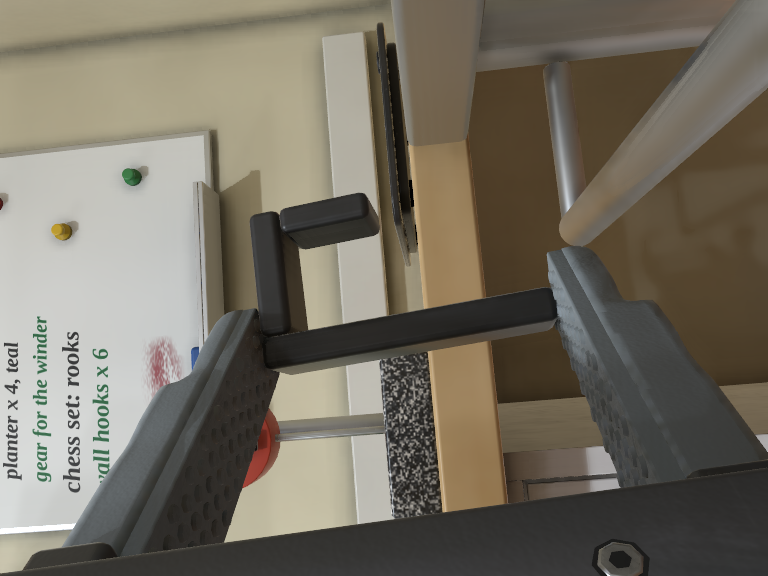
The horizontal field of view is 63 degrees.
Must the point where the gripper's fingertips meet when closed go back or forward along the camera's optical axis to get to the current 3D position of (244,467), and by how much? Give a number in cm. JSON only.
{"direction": "back", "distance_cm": 2.5}

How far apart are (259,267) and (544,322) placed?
6.9 cm

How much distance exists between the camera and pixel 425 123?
0.923ft

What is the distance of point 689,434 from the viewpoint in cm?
8.2

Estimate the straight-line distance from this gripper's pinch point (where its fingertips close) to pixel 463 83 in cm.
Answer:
13.0

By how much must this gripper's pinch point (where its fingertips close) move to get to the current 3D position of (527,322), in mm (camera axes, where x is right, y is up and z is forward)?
(27, -1, -13)

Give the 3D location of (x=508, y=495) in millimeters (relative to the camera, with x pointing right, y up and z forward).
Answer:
(71, -119, 357)

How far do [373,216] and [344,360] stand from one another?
37mm

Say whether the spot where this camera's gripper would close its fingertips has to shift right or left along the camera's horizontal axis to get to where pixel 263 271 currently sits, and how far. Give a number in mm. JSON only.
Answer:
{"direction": "left", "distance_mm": 35}

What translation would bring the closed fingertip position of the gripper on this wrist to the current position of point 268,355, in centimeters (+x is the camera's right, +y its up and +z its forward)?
(-3.3, -0.9, -0.5)

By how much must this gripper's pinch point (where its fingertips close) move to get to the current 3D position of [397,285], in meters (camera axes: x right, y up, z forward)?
(0.016, 0.011, 0.824)

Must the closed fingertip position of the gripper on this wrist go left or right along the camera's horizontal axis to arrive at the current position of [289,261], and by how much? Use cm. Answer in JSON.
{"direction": "left", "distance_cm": 2.9}

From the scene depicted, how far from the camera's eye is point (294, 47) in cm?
104.8

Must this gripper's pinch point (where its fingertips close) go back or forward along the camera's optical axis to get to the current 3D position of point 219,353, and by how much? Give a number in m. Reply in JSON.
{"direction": "back", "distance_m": 0.018}

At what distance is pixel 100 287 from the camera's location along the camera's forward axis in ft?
3.292

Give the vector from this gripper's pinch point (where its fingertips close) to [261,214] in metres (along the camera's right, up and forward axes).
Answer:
(-0.036, 0.025, 0.004)

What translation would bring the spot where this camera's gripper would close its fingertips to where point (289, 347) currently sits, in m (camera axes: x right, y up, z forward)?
(-0.028, -0.007, -0.006)

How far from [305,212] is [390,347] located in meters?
0.040

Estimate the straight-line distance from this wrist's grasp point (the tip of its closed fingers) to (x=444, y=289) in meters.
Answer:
0.196

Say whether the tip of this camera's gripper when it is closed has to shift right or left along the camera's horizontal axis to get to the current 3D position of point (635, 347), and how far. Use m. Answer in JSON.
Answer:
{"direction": "right", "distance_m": 0.036}
